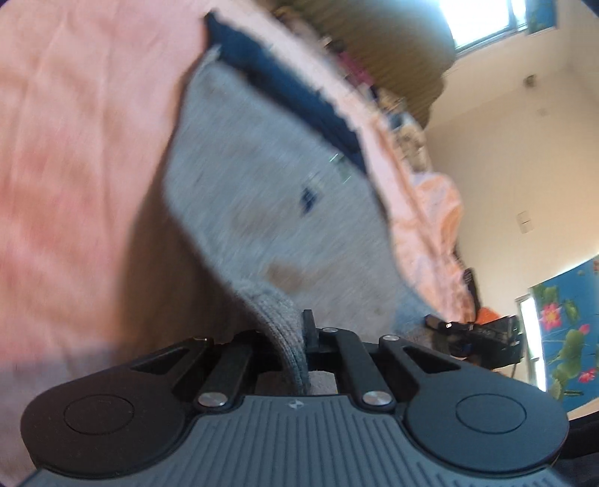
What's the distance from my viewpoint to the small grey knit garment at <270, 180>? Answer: Around 25.9 centimetres.
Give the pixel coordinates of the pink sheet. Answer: <75, 131>
